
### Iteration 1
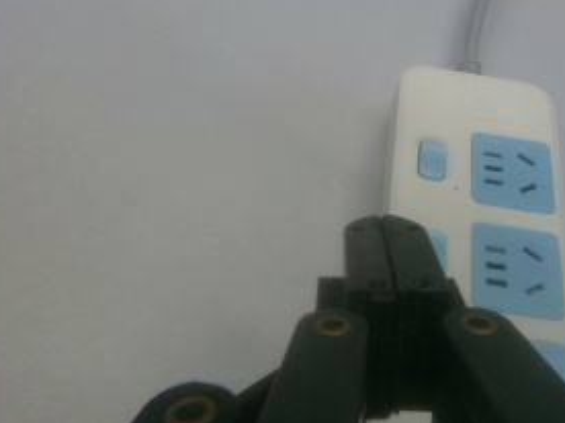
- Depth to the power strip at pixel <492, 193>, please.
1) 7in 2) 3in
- 1

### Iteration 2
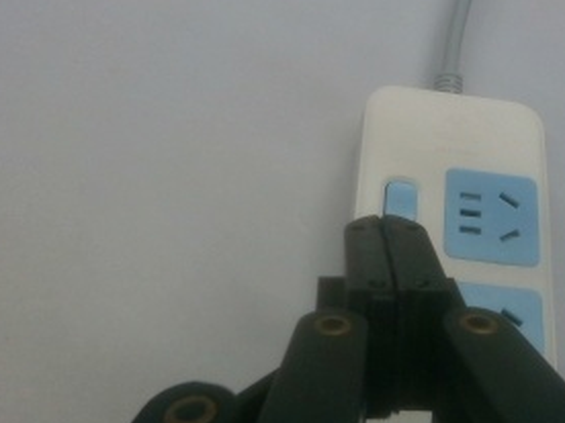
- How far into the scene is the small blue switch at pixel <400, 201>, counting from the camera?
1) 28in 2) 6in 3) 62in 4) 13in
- 2
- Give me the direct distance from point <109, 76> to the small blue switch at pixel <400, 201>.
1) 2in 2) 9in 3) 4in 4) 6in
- 4
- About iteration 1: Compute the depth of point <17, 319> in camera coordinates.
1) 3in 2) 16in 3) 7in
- 3

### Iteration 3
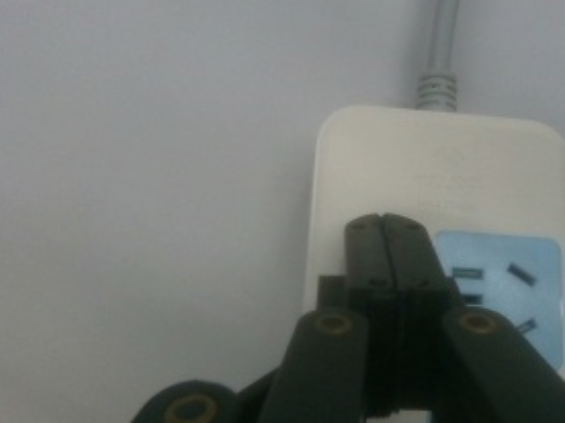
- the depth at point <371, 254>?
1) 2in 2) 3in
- 2
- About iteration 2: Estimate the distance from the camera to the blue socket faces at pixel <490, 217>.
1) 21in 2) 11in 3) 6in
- 3
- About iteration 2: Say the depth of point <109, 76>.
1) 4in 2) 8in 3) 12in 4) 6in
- 2
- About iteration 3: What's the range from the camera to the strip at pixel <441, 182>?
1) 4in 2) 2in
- 1
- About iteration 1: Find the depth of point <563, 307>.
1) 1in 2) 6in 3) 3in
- 2
